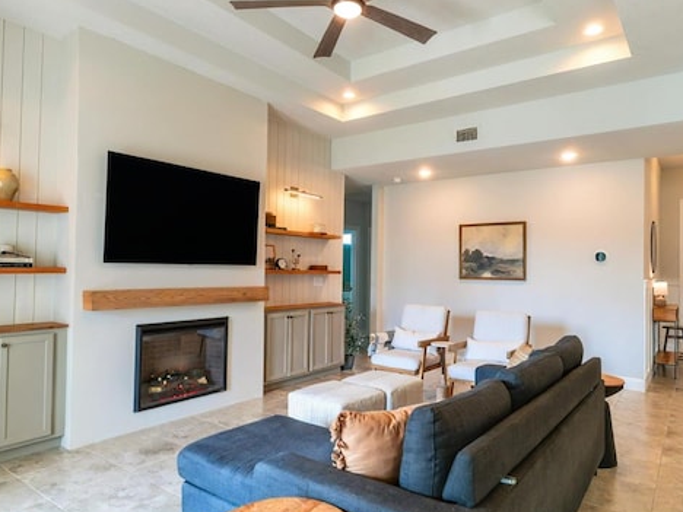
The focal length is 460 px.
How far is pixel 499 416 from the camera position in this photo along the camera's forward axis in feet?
5.98

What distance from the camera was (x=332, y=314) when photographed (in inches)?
229

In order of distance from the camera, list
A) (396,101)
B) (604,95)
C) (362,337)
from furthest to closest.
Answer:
(362,337) > (396,101) > (604,95)

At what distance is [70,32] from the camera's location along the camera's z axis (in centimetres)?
356

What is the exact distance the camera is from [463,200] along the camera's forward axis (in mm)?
6397

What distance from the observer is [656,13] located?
2866 mm

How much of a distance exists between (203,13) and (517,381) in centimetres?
333

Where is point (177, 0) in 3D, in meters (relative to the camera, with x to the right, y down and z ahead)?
(-1.16, -1.82, 3.37)

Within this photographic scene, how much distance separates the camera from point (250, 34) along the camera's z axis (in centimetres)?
380

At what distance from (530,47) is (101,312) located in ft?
13.2

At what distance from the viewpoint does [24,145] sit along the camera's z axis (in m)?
3.52

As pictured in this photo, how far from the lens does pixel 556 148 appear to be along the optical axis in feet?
15.5

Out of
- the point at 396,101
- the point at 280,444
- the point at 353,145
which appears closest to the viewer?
the point at 280,444

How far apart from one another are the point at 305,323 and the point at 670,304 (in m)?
5.73

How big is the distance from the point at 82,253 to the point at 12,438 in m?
1.31

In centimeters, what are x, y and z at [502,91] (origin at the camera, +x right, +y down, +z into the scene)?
(151, -154, 428)

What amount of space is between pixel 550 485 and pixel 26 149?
3.99 meters

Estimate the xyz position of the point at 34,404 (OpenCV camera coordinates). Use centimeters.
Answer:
(-211, 103, 329)

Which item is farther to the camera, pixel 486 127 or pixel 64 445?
pixel 486 127

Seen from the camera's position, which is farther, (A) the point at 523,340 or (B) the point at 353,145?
(B) the point at 353,145

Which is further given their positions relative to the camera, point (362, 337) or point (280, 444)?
point (362, 337)

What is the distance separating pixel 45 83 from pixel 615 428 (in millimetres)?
5380

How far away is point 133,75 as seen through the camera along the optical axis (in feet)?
12.4
